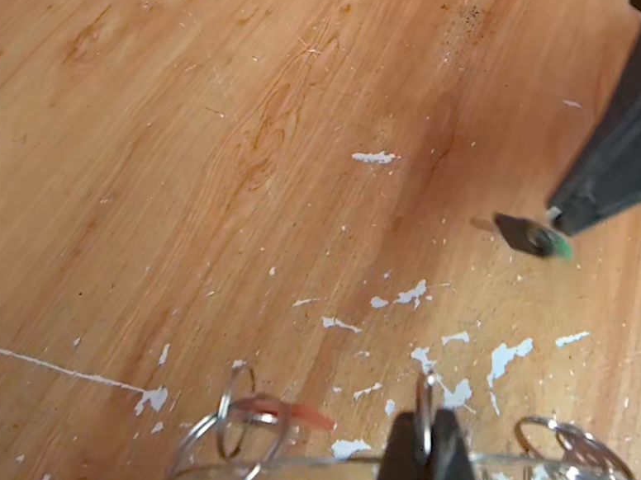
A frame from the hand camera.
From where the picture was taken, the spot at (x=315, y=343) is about thirteen inches away.
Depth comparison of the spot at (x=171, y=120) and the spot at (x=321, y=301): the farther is the spot at (x=171, y=120).
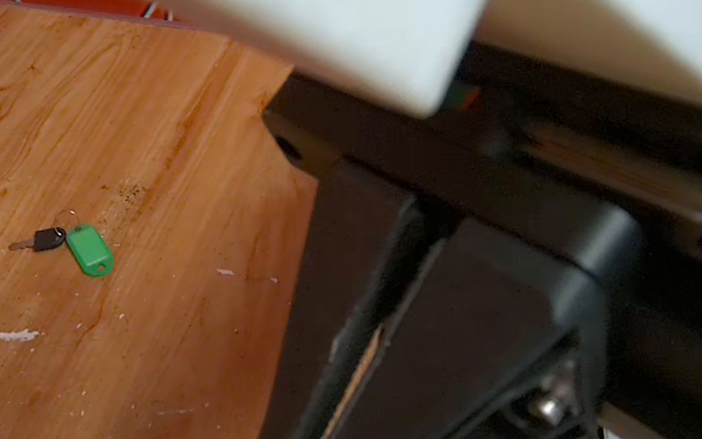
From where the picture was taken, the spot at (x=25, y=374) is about twelve inches away.
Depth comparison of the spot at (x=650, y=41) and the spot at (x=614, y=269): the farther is the spot at (x=614, y=269).
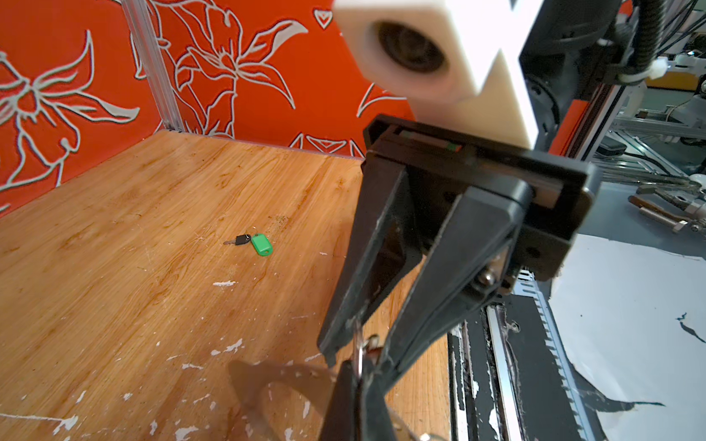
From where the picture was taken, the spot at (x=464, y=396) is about twelve inches away.
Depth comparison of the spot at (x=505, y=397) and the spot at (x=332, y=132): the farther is the spot at (x=332, y=132).
